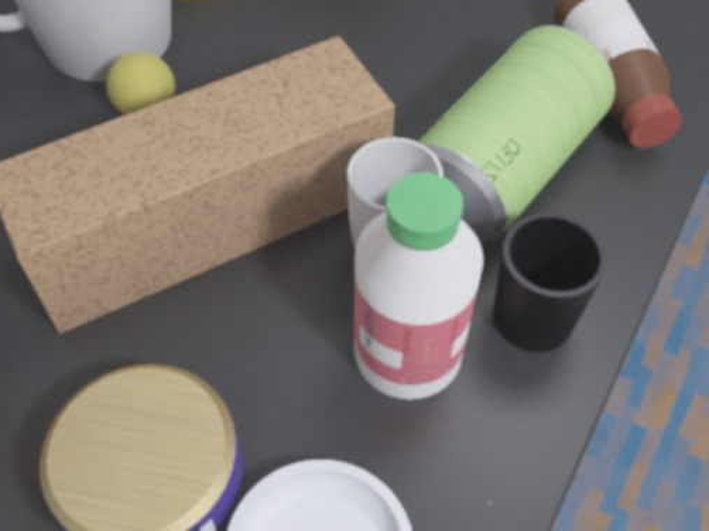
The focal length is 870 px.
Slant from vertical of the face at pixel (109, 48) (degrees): 7
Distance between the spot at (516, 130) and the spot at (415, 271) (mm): 130
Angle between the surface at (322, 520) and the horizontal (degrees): 0
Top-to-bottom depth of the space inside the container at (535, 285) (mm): 53
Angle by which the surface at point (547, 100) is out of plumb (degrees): 64
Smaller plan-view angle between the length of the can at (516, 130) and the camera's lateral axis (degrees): 52
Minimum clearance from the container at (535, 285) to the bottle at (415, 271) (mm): 18
